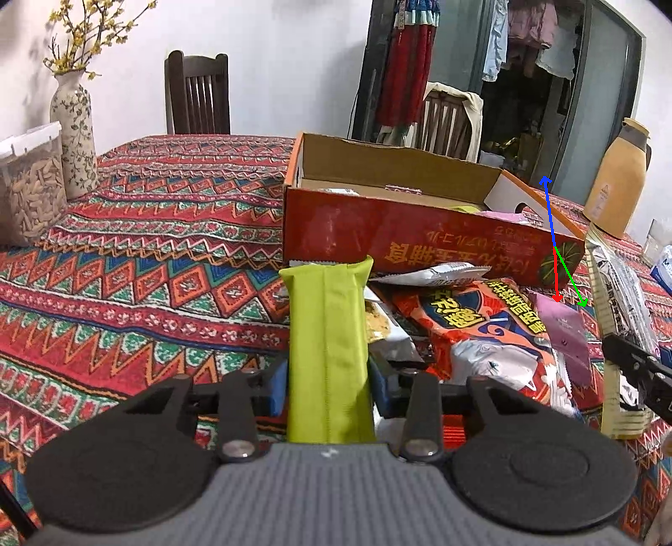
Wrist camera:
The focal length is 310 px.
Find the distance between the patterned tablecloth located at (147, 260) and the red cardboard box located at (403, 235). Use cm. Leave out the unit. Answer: 22.7
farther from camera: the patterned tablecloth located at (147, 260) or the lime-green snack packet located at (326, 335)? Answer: patterned tablecloth
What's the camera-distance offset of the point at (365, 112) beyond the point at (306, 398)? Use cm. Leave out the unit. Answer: 153.0
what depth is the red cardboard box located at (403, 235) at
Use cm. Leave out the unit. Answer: 25.2
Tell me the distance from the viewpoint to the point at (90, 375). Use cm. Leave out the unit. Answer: 15.0
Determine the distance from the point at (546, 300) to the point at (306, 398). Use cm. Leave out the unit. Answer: 24.5
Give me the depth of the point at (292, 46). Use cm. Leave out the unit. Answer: 147.7
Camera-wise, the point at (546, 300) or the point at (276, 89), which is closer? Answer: point at (546, 300)
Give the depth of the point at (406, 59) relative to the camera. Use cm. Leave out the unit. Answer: 122.4
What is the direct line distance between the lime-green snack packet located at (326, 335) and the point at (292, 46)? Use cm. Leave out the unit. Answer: 195.6
